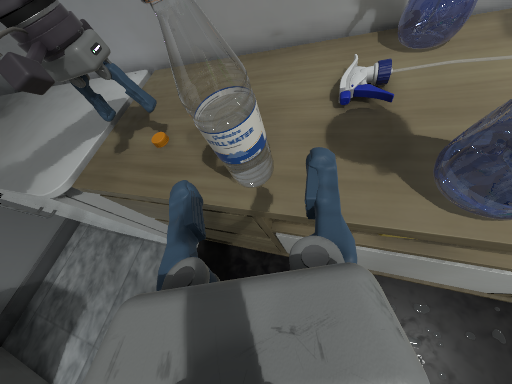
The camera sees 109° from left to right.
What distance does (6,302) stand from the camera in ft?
3.85

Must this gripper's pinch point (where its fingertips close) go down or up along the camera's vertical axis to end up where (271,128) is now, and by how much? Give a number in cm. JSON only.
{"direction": "up", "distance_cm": 9.7}

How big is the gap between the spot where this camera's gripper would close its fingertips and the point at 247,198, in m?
0.14

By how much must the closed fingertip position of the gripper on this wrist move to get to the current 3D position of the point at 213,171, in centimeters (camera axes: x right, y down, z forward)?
(-6.5, -2.3, 17.3)

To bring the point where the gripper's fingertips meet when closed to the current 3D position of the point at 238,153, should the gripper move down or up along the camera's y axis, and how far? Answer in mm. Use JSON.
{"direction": "up", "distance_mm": 30}

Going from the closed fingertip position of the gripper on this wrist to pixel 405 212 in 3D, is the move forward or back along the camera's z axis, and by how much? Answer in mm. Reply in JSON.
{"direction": "forward", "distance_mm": 74}

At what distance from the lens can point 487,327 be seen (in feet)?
1.34

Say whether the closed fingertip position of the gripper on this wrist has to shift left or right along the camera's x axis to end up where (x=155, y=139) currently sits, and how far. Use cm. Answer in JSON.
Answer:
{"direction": "left", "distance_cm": 19.3}

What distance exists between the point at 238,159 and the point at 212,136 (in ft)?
0.13

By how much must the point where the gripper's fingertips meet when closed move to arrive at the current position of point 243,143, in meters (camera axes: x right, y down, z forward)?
(-0.009, -0.039, 0.059)

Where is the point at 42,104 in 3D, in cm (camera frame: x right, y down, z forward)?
(-74.0, -30.3, 63.0)

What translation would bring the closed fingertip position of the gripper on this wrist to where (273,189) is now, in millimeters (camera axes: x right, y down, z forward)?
(28, 6, 129)

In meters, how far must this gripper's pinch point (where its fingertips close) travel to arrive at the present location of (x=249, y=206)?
0.13

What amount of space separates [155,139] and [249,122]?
0.883 ft

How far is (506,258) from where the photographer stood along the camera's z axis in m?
0.24

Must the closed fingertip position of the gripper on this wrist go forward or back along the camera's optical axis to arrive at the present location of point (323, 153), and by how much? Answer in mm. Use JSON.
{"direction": "back", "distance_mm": 22}

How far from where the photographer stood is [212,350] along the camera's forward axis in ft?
0.13

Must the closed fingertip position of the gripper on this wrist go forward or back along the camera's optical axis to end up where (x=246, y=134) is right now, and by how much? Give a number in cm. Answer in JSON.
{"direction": "forward", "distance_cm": 5.3}

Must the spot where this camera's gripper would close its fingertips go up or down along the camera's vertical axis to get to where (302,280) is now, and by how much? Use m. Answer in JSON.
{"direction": "down", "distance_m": 0.032}

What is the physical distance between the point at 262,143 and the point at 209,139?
0.06 metres
